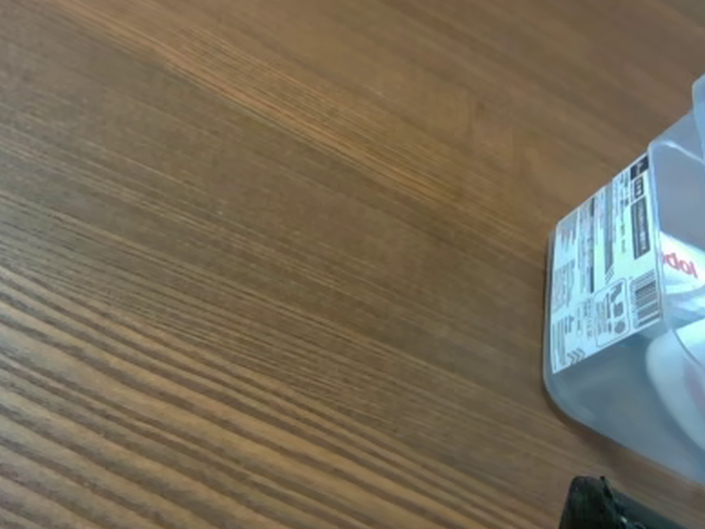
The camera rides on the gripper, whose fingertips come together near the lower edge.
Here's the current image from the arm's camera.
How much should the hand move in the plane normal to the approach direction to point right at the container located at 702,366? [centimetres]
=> 14.7 cm right, 3.9 cm down.
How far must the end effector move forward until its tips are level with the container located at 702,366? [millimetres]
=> Approximately 102 mm.
